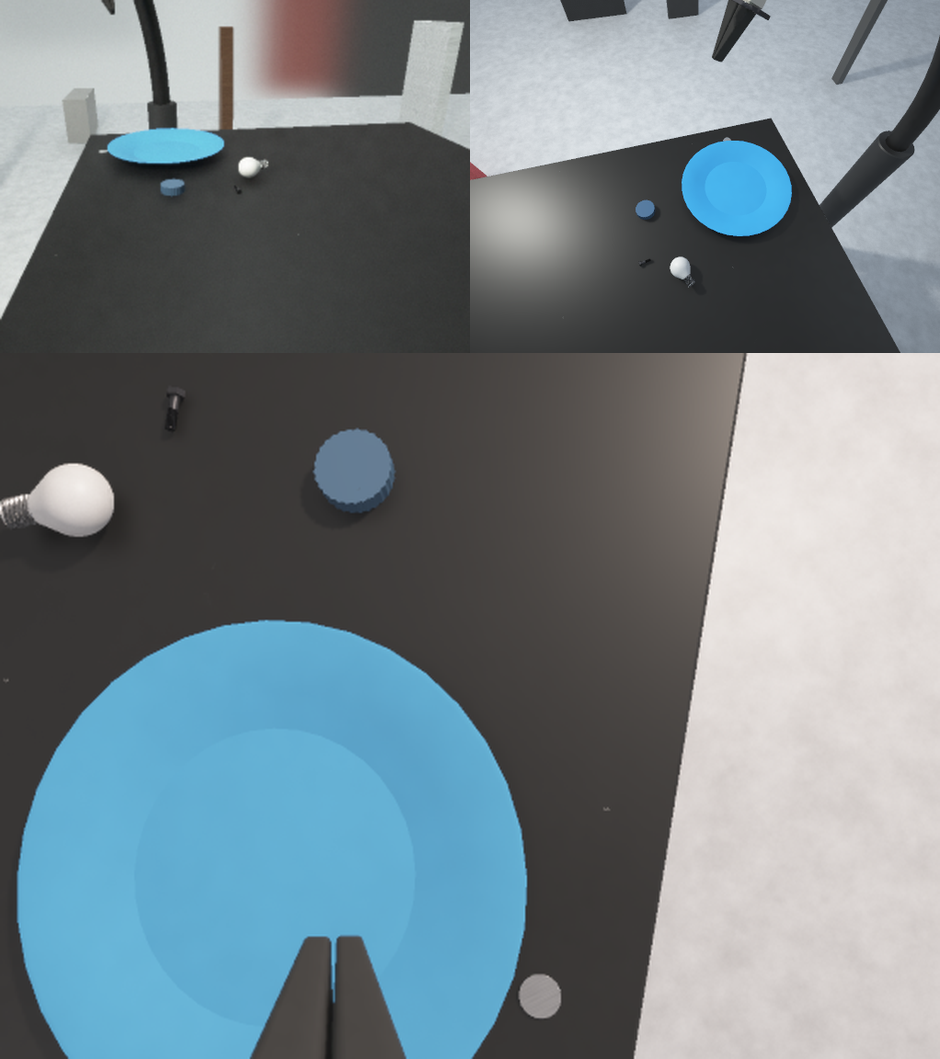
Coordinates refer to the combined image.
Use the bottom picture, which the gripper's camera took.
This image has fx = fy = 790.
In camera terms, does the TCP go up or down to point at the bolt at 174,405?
up
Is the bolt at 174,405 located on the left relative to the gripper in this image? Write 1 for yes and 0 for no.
1
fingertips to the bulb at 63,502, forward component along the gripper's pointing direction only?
32 centimetres
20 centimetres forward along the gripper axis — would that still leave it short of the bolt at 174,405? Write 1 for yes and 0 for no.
1
